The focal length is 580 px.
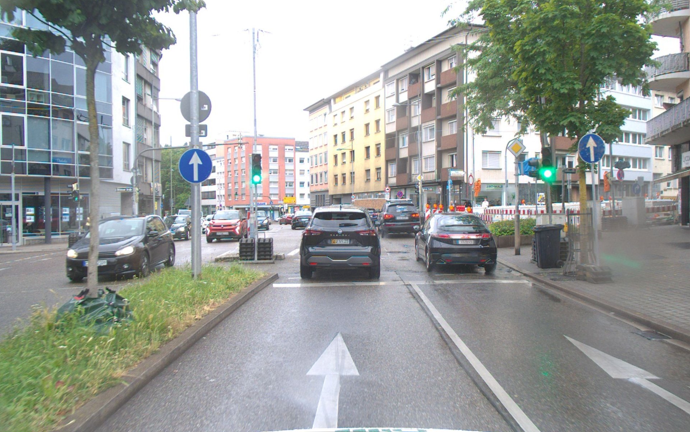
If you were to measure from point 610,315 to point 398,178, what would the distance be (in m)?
55.9

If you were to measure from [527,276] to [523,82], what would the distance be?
4.35 m

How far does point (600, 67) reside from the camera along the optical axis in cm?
1221

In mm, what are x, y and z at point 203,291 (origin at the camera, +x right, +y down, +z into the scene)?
(-2171, 1103, 8990)

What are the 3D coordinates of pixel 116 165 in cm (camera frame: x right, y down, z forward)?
(-1516, -319, 3883)

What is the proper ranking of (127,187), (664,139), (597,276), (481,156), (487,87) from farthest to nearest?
(481,156) → (127,187) → (664,139) → (487,87) → (597,276)

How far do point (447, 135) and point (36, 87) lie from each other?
3511 cm

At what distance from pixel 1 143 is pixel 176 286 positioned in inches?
1012

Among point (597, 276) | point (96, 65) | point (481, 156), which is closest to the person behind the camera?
point (96, 65)

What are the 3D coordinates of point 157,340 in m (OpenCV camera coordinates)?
(-1.95, 1.23, 6.08)

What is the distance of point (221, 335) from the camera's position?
707 cm

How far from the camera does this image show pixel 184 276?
9.89m

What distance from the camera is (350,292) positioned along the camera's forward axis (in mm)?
10870

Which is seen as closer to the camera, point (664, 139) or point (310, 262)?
point (310, 262)

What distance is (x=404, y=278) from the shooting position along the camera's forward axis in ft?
43.3

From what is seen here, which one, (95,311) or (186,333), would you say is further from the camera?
(186,333)

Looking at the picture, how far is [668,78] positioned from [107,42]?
92.9 feet

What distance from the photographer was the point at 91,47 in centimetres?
620

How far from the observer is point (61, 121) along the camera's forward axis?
32231 millimetres

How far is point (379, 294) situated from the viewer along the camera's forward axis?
10.8 m

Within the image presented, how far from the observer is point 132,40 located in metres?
6.46

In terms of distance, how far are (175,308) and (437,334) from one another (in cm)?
330

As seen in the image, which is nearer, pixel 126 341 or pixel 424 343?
pixel 126 341
